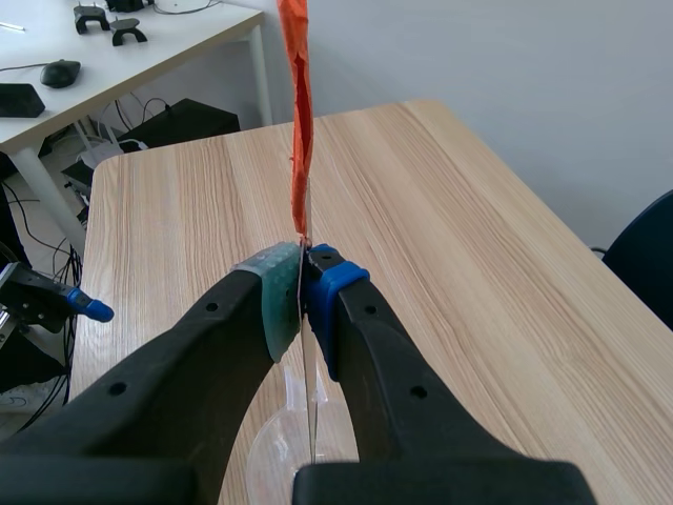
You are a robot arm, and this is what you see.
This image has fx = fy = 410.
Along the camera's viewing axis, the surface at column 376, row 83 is 100.9 cm out.
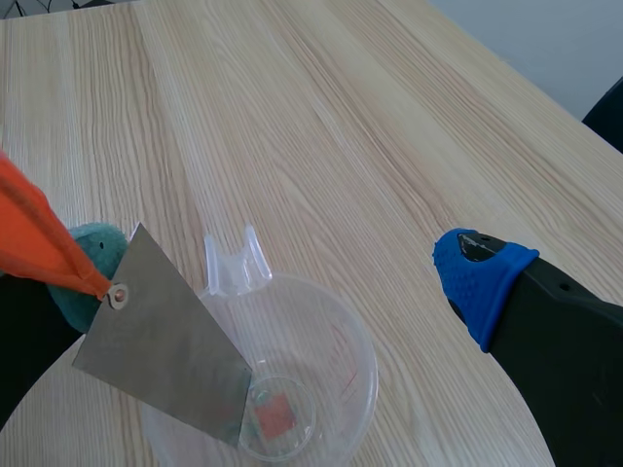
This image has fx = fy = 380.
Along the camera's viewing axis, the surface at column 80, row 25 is 47.1 cm out.
